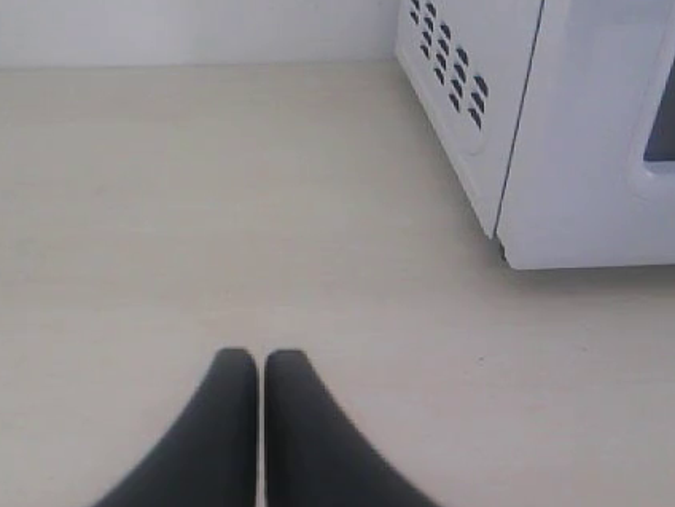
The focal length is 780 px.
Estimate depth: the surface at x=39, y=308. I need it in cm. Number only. 40
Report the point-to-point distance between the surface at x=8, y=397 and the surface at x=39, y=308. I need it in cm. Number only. 6
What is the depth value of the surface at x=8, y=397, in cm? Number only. 35
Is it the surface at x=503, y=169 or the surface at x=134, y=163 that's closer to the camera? surface at x=503, y=169
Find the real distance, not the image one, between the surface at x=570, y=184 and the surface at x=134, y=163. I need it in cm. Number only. 28
